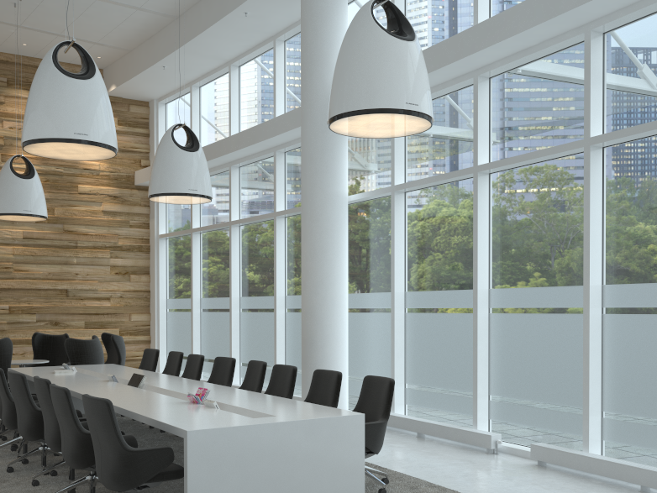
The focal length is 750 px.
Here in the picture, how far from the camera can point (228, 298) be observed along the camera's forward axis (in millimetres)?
14159

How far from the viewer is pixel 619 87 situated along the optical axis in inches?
282

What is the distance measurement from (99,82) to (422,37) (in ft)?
14.5

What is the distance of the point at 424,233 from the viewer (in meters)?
9.61

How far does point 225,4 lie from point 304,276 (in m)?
4.70

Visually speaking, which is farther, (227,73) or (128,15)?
(227,73)

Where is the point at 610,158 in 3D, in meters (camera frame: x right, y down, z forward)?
(2.68, -0.83, 7.21)

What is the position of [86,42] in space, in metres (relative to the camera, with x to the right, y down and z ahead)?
(-4.65, -3.89, 14.75)

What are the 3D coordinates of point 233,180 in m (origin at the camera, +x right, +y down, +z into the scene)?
(-1.76, -1.20, 13.95)

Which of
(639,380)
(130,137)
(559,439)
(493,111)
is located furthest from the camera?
(130,137)

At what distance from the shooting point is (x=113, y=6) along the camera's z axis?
13057 millimetres

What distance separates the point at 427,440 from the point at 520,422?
4.05 ft

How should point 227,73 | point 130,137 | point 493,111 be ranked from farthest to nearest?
point 130,137 > point 227,73 > point 493,111

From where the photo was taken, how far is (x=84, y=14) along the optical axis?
44.0 feet

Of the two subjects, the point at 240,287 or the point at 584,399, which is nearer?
the point at 584,399

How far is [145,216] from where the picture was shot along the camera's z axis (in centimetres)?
1655

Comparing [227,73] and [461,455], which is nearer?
[461,455]

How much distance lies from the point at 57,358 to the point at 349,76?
32.6 feet

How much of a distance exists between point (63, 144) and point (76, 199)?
9.28m

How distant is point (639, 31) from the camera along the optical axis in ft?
23.0

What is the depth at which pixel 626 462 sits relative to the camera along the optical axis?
254 inches

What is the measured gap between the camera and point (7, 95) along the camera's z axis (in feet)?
50.2

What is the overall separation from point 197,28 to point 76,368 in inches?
237
